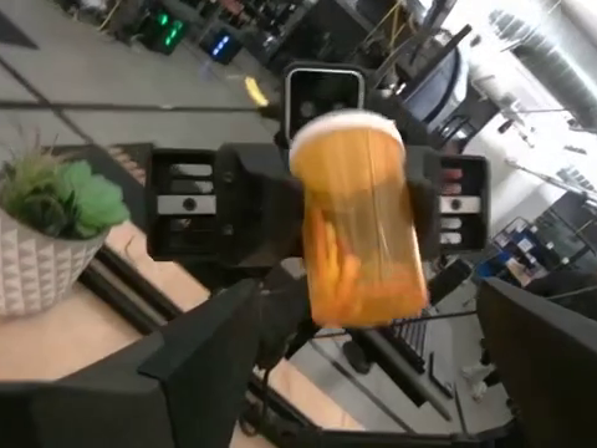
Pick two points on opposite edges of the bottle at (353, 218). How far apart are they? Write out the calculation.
Actual size ≈ 3.6 cm
Edges: (304, 226), (411, 210)
Size in pixels = √((411 - 304)² + (226 - 210)²) = 108 px
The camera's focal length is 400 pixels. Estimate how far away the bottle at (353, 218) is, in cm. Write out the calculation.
Depth = focal length · actual size / size in pixels = 400 · 3.6 / 108 = 13.3 cm
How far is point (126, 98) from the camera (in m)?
2.99
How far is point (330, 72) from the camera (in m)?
0.22
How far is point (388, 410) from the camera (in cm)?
252.4
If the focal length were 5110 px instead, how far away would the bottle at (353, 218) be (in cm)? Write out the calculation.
Depth = focal length · actual size / size in pixels = 5110 · 3.6 / 108 = 170.3 cm
